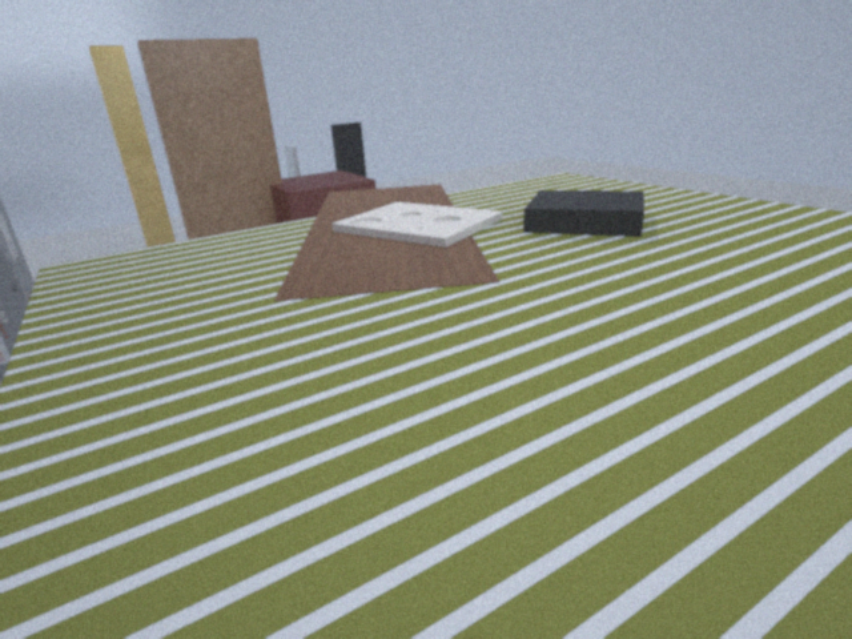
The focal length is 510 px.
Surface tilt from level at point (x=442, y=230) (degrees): 1°
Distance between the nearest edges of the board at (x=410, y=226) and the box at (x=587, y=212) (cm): 4.0 cm
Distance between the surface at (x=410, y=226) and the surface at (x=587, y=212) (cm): 21.7 cm
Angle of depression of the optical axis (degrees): 24°
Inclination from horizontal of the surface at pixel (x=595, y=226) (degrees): 90°
